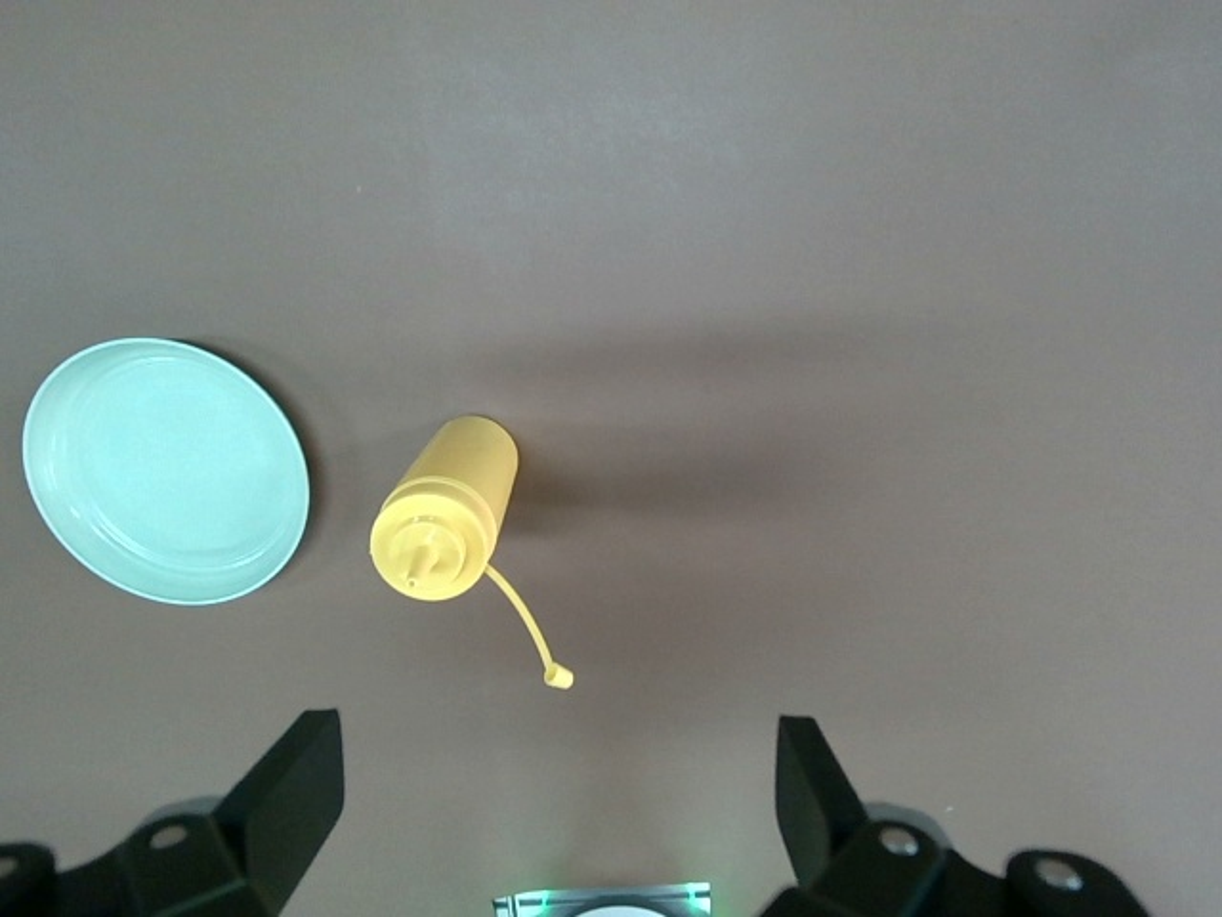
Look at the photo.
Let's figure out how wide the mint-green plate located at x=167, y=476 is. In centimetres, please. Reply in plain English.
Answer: The real-world width of the mint-green plate located at x=167, y=476 is close to 20.0 cm.
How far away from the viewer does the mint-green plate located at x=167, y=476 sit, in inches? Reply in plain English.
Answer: In this image, the depth of the mint-green plate located at x=167, y=476 is roughly 21.1 in.
